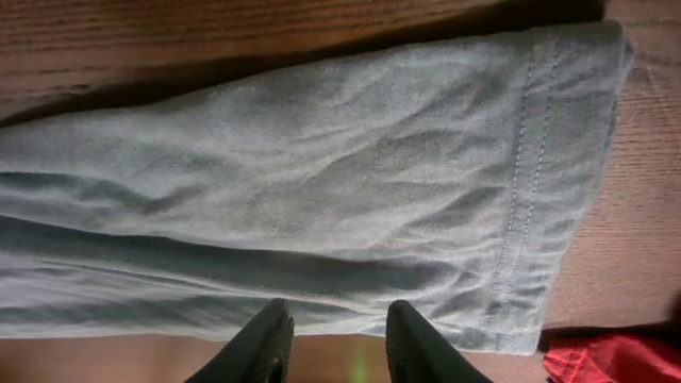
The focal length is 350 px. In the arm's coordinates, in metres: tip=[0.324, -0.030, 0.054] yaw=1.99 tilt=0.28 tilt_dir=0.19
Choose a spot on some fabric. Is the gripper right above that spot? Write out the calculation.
Fabric: at (346, 184)
Where the gripper would land: (347, 189)
Offset right in the picture ≈ 0.000 m
Offset up in the picture ≈ 0.002 m
Picture right, in the arm's axes = (cos(yaw), sin(yaw)) = (cos(1.99), sin(1.99)) = (-0.407, 0.913)
Picture up, in the arm's axes = (-sin(yaw), cos(yaw)) = (-0.913, -0.407)
Move = offset right × picture right + offset up × picture up = 0.000 × (-0.407, 0.913) + 0.002 × (-0.913, -0.407) = (-0.002, -0.001) m
Target = tip + move = (0.324, -0.030) + (-0.002, -0.001) = (0.322, -0.031) m
Distance to move = √((-0.002)² + (-0.001)²) = 0.002 m
Lined up (within 0.02 m)? 0.002 < 0.02, so yes
